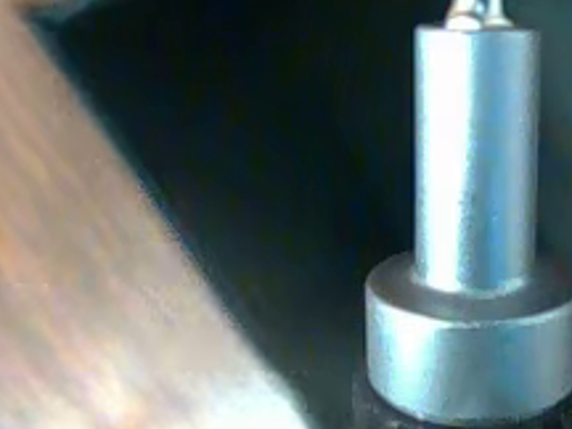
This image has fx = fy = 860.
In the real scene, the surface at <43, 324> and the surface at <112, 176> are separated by 6.7cm, point to point.
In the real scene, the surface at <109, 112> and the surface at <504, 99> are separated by 11.3cm, point to point.
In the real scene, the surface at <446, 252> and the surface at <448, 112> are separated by 1.2cm, point to point.
